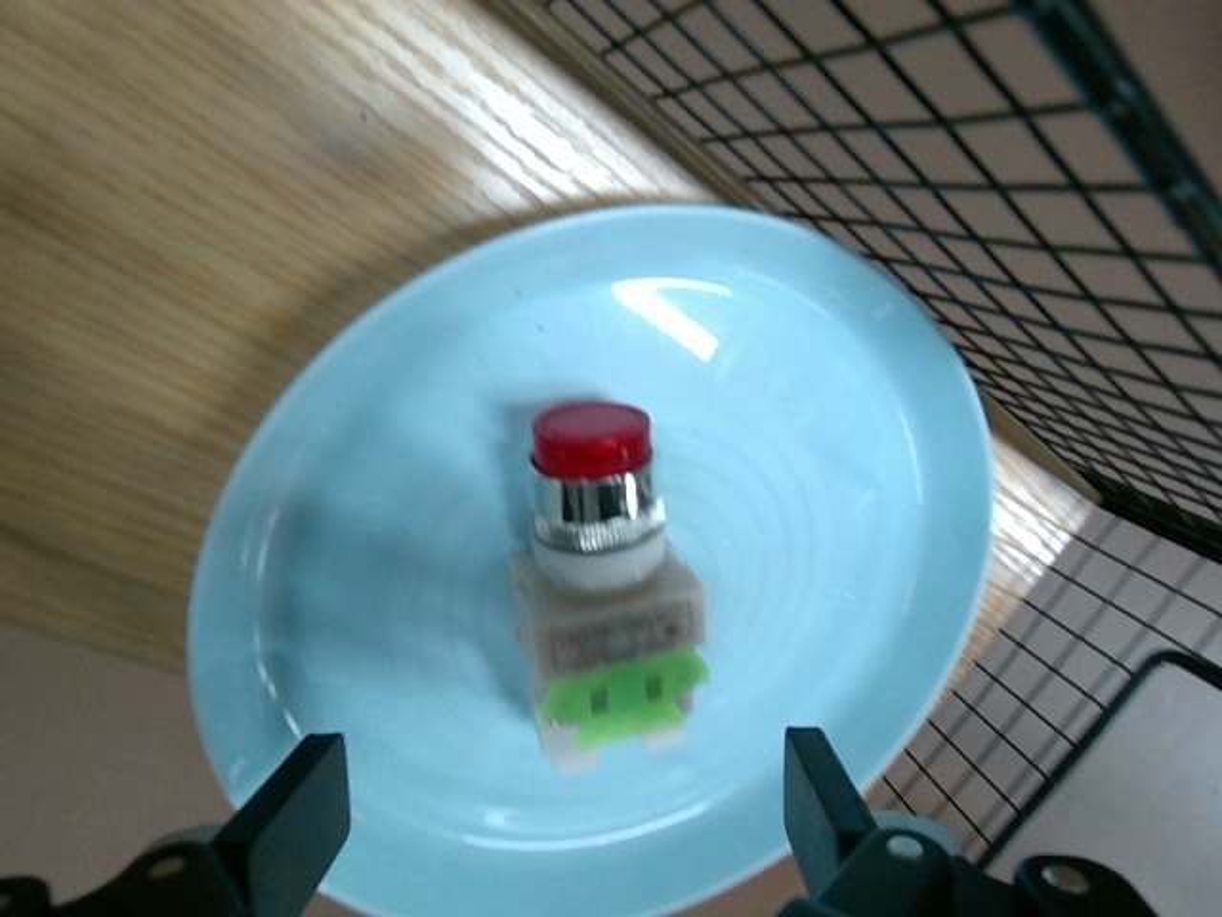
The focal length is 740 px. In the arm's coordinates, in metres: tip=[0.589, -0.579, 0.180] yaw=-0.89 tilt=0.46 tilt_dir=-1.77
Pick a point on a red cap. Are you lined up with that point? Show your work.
Red cap: pixel (587, 440)
Where the gripper would land: (570, 746)
Gap right in the image ≈ 0.007 m
Gap up in the image ≈ 0.073 m
Image right, in the arm's axes = (cos(yaw), sin(yaw)) = (cos(-0.89), sin(-0.89)) = (0.629, -0.777)
Image up, in the arm's axes = (-sin(yaw), cos(yaw)) = (0.777, 0.629)
Move = gap right × image right + gap up × image up = 0.007 × (0.629, -0.777) + 0.073 × (0.777, 0.629) = (0.061, 0.040) m
New position = tip + move = (0.589, -0.579) + (0.061, 0.040) = (0.650, -0.539) m
Length of the move = √(0.061² + 0.040²) = 0.073 m
Lined up (within 0.02 m)? 0.073 ≥ 0.02, so no
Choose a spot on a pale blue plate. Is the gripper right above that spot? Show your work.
Pale blue plate: pixel (821, 438)
Where the gripper would land: (570, 746)
Gap right in the image ≈ 0.072 m
Gap up in the image ≈ 0.055 m
Image right, in the arm's axes = (cos(yaw), sin(yaw)) = (cos(-0.89), sin(-0.89)) = (0.629, -0.777)
Image up, in the arm's axes = (-sin(yaw), cos(yaw)) = (0.777, 0.629)
Move = gap right × image right + gap up × image up = 0.072 × (0.629, -0.777) + 0.055 × (0.777, 0.629) = (0.088, -0.021) m
New position = tip + move = (0.589, -0.579) + (0.088, -0.021) = (0.677, -0.600) m
Length of the move = √(0.088² + (-0.021)²) = 0.090 m
Lined up (within 0.02 m)? 0.090 ≥ 0.02, so no
